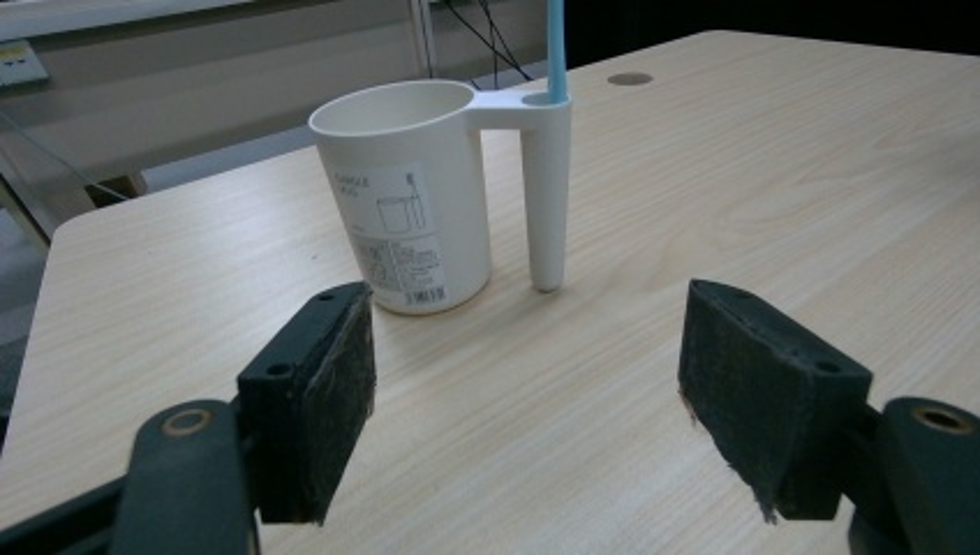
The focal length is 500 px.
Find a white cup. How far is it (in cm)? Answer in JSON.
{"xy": [396, 132], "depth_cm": 18.9}
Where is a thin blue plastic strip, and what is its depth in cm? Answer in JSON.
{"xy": [555, 42], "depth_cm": 19.5}
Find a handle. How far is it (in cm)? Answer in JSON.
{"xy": [505, 109], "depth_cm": 19.7}
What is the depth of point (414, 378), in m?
0.214
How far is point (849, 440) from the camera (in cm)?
6.5
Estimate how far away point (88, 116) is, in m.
1.227
